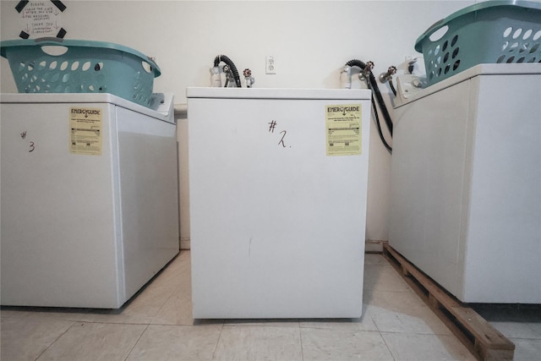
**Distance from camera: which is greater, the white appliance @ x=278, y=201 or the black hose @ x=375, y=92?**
The black hose is the farther one.

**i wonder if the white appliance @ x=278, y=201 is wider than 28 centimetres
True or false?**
True.

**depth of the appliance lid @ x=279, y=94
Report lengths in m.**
Looks like 0.959 metres.

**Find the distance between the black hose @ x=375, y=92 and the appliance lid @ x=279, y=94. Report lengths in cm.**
Straight line: 100.8 centimetres.

